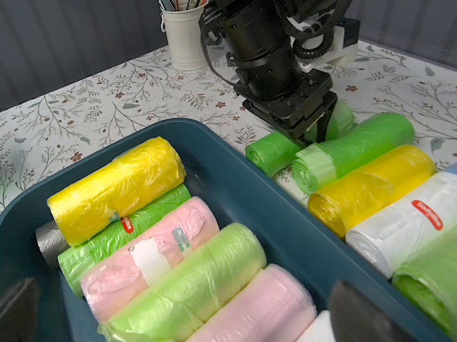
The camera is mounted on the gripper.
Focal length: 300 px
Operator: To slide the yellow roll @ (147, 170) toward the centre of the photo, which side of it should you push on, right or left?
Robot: left
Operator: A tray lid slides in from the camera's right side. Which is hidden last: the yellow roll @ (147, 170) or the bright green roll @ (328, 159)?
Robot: the yellow roll
